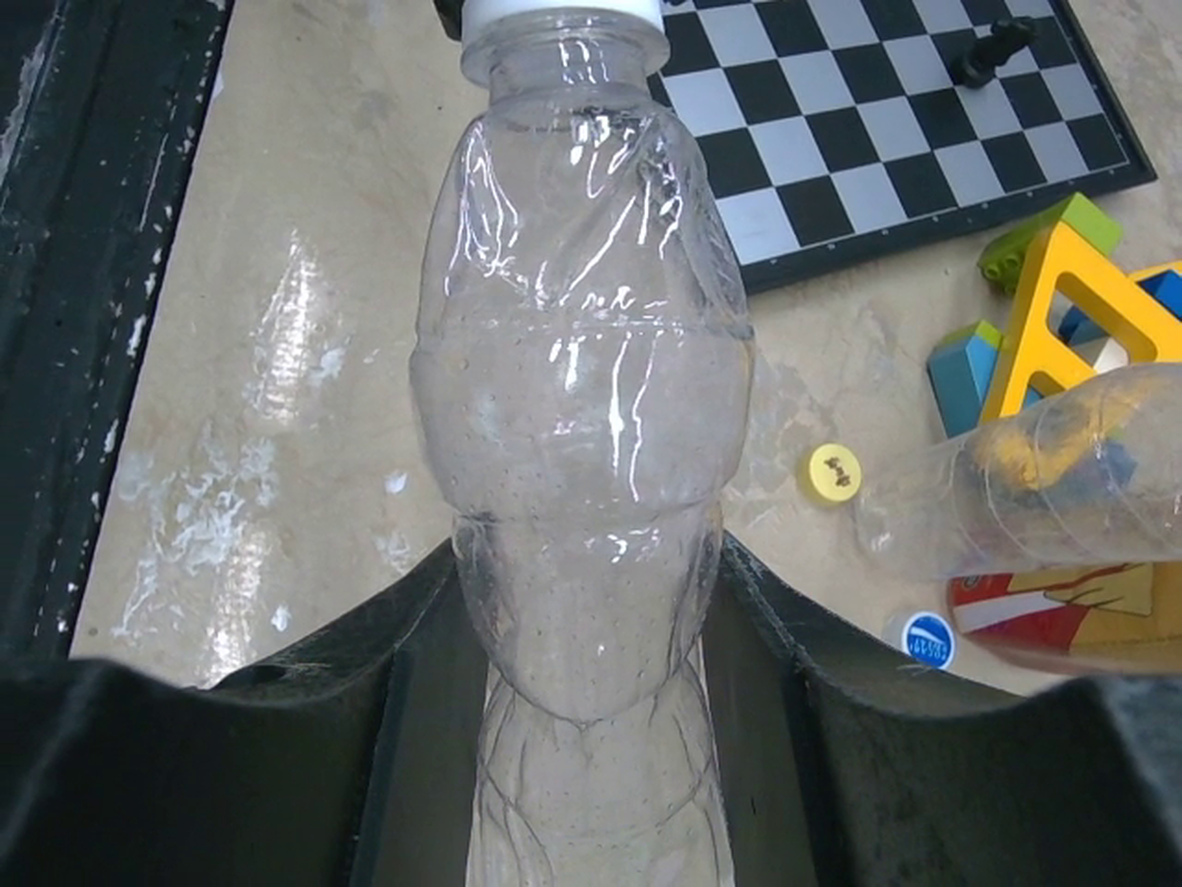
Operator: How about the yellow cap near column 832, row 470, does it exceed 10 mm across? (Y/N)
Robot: Y
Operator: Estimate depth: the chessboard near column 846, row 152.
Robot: 38.5 cm
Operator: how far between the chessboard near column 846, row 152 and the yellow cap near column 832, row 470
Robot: 17.3 cm
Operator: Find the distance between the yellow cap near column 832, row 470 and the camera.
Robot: 35.2 cm
